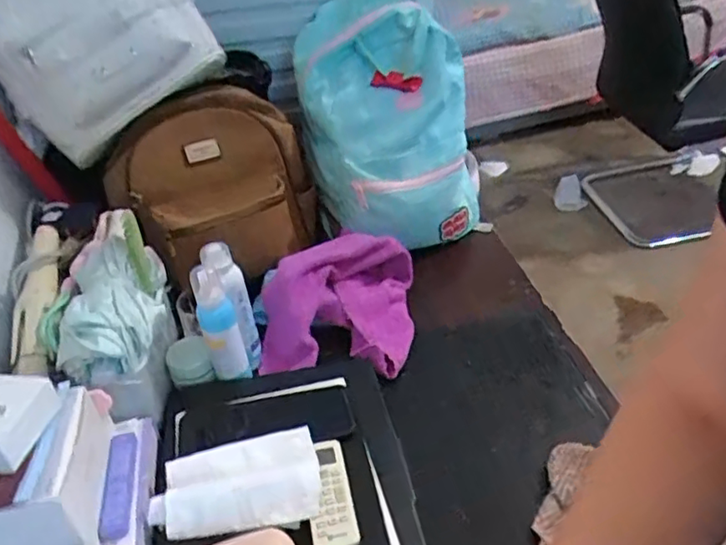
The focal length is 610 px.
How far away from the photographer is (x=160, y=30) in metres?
0.819

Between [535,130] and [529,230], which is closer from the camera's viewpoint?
[529,230]

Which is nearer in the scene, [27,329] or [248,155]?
[27,329]

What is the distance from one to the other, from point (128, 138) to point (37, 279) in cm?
21.3

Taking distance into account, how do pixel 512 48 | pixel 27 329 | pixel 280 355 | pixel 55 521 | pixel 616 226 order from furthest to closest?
pixel 512 48 → pixel 616 226 → pixel 280 355 → pixel 27 329 → pixel 55 521

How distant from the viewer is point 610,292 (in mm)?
1841

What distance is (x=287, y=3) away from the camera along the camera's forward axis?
0.946 metres

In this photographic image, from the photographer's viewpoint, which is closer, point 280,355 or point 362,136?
point 280,355

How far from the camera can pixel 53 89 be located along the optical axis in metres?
0.826

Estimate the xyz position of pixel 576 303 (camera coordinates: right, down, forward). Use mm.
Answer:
(659, 94, 1848)

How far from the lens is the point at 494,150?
96.86 inches

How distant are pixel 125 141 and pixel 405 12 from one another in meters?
0.440

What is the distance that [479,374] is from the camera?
79.0 centimetres

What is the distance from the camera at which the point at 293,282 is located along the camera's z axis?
85.5 centimetres

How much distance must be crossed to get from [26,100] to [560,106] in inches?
85.99

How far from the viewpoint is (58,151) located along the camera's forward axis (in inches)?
32.78

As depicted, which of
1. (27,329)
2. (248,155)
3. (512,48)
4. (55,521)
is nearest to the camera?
(55,521)

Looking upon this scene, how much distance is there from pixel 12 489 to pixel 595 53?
254.4cm

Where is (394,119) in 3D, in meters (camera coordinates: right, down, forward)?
(0.049, -0.235, 0.939)

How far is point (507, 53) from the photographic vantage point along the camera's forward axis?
91.58 inches

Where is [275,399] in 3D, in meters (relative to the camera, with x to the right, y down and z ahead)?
(-0.106, 0.156, 0.753)

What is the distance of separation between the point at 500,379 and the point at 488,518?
0.197 meters

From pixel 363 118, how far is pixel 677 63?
1.204 m
